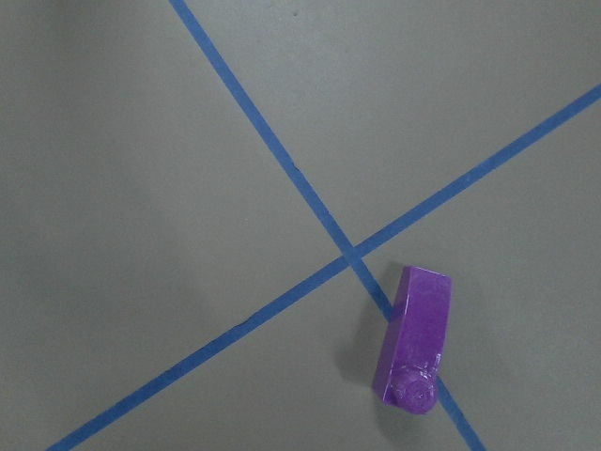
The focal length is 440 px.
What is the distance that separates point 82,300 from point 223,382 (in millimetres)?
123

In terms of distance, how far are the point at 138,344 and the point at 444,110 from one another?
29.4cm

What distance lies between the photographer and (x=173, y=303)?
327 mm

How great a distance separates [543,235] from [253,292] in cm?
22.5

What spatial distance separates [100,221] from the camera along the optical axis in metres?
0.33

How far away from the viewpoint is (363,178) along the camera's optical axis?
1.107 ft

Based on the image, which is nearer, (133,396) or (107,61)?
(133,396)

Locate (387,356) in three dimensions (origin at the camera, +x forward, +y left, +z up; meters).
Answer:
(0.303, -0.060, -0.089)

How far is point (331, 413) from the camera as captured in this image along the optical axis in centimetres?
32.0

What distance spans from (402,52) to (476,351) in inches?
9.39

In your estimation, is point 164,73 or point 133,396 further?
point 164,73

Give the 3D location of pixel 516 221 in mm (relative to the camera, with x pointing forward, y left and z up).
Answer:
(335, -165, 5)

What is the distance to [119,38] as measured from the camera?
13.68 inches

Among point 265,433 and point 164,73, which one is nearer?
point 265,433

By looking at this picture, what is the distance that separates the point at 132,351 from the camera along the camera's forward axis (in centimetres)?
32.3

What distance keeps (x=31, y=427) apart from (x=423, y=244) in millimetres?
320

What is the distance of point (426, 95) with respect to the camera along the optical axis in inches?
13.55

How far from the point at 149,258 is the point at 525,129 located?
1.008ft

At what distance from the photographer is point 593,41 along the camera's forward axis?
0.35m

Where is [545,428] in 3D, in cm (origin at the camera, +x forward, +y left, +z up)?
(31.9, -17.9, -14.7)

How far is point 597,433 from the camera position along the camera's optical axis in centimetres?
31.9
